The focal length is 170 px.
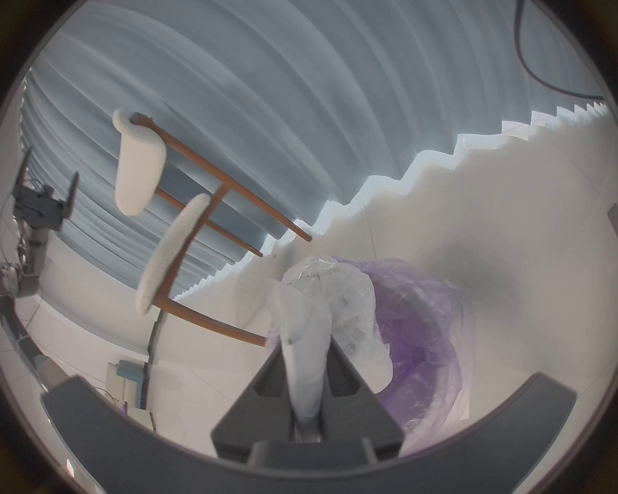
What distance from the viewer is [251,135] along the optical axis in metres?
0.441

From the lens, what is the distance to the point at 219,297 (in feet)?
3.217

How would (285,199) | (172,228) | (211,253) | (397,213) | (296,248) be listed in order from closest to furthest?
(172,228) < (397,213) < (285,199) < (296,248) < (211,253)

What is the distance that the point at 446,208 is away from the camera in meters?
0.354

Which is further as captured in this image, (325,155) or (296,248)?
(296,248)

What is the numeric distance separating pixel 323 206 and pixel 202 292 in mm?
1226

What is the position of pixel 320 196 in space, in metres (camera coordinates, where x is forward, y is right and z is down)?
(0.641, 0.047, -0.198)

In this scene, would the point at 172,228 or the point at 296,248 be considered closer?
the point at 172,228

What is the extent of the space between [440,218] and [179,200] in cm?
91.3

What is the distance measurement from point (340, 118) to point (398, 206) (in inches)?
12.55

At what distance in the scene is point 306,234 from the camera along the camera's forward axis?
2.177 ft

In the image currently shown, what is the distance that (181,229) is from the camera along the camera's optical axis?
0.302 meters

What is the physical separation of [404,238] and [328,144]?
1.131 ft

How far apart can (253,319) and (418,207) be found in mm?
753

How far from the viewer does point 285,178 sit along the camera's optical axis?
543 mm

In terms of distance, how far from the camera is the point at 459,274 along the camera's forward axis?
0.282m

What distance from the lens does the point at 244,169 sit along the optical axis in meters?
0.491

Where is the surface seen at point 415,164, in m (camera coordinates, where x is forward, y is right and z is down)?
(0.485, 0.373, -0.288)

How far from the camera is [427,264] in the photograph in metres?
0.339

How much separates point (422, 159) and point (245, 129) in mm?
592

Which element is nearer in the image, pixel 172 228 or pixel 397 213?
pixel 172 228

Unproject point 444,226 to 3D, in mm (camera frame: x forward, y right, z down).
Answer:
(342, 339, -52)

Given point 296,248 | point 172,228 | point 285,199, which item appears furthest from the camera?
point 296,248
